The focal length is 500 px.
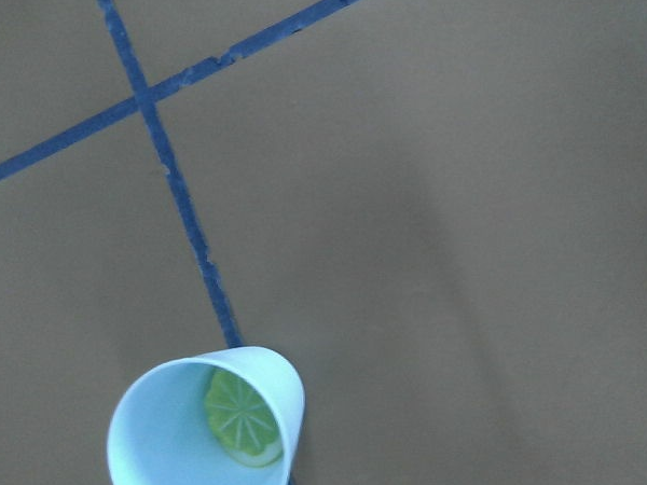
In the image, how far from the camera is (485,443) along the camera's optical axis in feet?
0.853

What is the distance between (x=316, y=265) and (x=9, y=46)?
239mm

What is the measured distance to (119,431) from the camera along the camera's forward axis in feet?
0.681

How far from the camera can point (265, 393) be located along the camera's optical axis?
19.7 centimetres

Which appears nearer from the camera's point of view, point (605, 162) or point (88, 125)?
point (605, 162)

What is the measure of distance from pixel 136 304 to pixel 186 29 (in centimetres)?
16.4

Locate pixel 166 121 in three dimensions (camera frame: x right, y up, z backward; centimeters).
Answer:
(-9.2, 7.1, -29.2)

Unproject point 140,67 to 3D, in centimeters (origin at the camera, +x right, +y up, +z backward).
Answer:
(-10.8, 10.4, -29.5)

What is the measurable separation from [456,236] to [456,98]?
0.073 metres

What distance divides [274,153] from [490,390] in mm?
172

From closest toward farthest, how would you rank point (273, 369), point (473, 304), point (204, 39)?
1. point (273, 369)
2. point (473, 304)
3. point (204, 39)

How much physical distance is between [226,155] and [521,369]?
0.646ft

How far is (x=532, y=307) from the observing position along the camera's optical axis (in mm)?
257

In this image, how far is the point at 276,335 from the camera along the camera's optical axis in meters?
0.279

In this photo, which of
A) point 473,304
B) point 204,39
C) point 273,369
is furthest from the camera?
point 204,39

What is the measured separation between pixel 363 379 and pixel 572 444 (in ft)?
0.358

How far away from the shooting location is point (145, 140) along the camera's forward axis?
11.56 inches

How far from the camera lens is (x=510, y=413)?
10.17 inches

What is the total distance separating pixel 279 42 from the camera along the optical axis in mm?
281

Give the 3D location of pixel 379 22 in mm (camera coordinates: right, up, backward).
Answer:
(30, 120, -272)

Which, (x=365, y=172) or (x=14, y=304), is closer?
(x=365, y=172)

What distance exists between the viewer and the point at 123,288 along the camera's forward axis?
0.295 m

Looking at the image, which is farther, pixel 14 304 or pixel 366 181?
pixel 14 304
